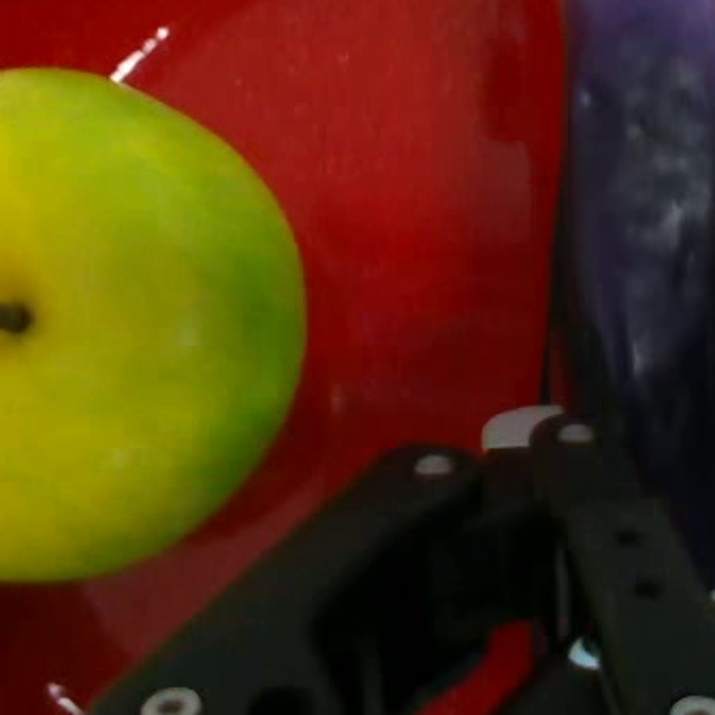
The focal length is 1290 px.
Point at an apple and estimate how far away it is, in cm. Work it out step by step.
Location: (28, 321)
Edge pixels: (43, 69), (43, 579)
Apparent size = 579 - 69 = 510 px
True size ~ 7.9 cm
Distance = focal length * true size / apparent size = 1290 * 7.9 / 510 = 20.0 cm
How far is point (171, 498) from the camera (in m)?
0.20
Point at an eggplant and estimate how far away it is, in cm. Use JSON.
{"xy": [649, 199], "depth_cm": 19.0}
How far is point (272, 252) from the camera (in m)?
0.21
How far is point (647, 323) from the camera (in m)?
0.19
